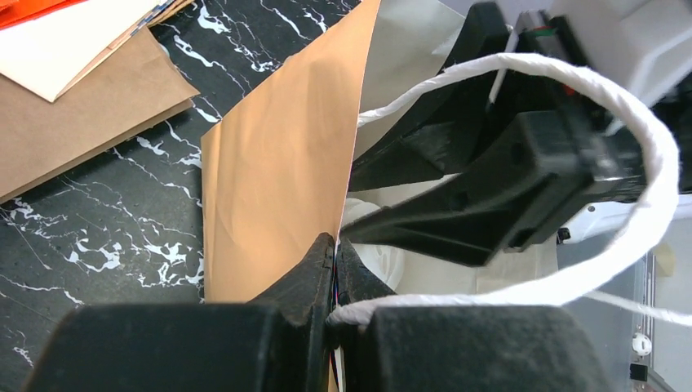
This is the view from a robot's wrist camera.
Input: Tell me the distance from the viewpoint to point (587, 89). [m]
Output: 0.107
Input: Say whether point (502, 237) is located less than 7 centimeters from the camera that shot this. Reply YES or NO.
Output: NO
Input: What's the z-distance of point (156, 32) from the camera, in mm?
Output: 404
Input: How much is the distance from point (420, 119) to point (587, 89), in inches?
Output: 3.0
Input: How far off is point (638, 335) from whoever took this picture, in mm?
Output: 729
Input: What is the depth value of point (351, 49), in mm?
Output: 144
